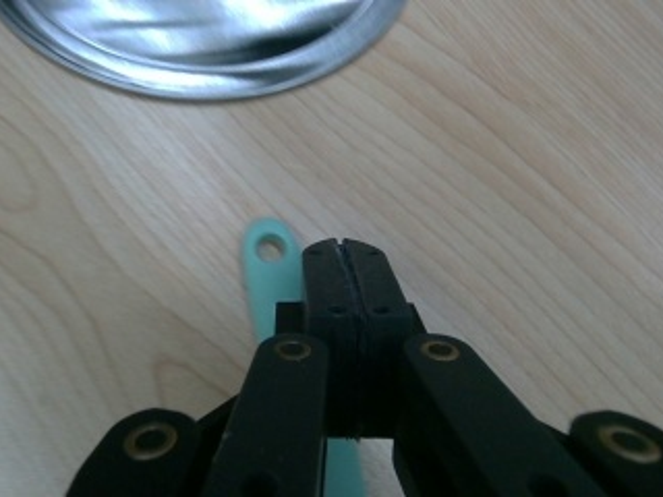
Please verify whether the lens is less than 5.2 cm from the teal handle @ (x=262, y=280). no
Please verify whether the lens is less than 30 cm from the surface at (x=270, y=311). yes
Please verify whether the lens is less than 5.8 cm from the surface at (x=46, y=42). no
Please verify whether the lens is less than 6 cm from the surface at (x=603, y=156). no
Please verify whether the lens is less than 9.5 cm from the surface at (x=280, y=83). no
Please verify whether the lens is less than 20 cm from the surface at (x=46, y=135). yes
